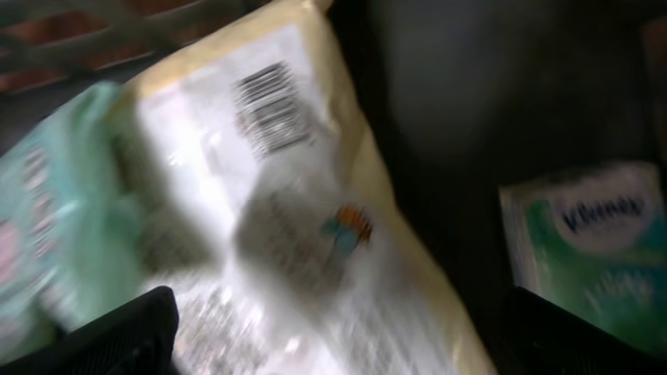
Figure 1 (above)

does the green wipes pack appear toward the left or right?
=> Right.
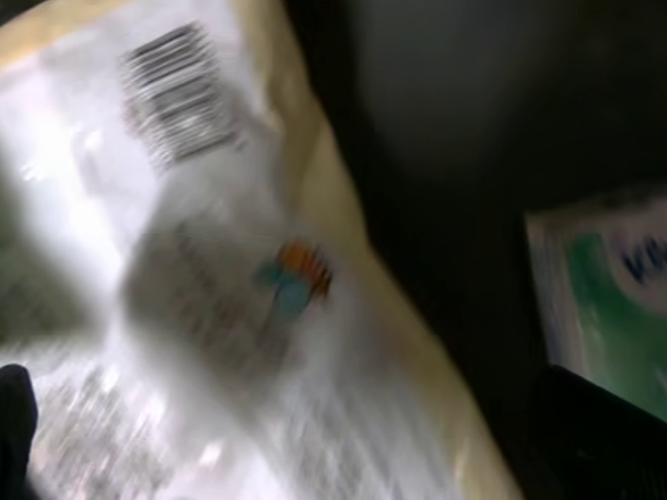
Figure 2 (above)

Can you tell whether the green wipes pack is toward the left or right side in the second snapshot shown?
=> Right.
